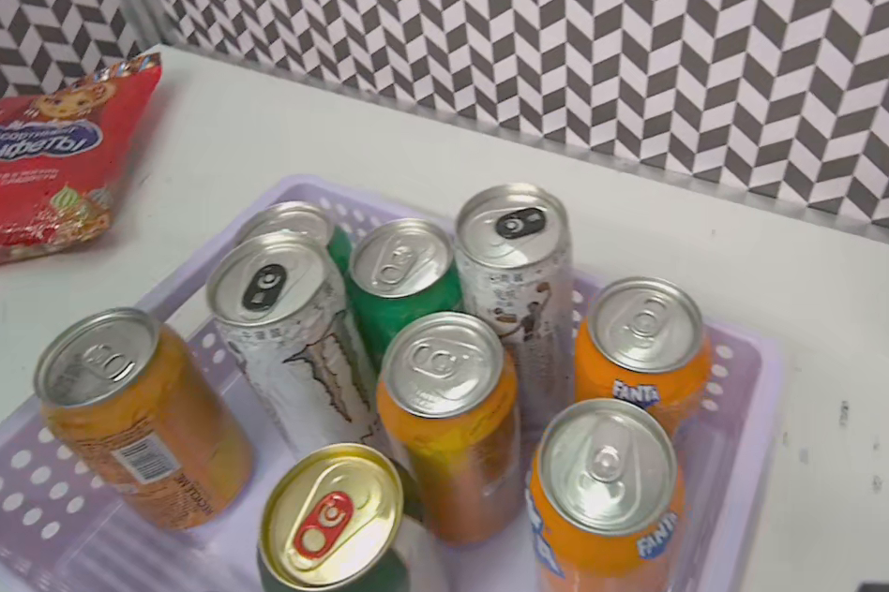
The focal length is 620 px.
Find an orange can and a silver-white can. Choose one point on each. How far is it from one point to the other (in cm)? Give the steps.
Orange can: pixel (607, 489), depth ≈ 24.2 cm
Silver-white can: pixel (276, 289), depth ≈ 28.2 cm
Difference across the image ≈ 15.8 cm
Depth difference = 28.2 - 24.2 = 4.0 cm
Total distance = sqrt(difference across the image^2 + depth difference^2) = sqrt(15.8^2 + 4.0^2) = 16.3 cm
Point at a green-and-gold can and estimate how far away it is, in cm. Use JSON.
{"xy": [351, 559], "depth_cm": 23.2}
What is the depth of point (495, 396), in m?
0.28
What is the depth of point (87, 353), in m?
0.31
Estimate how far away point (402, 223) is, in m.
0.34
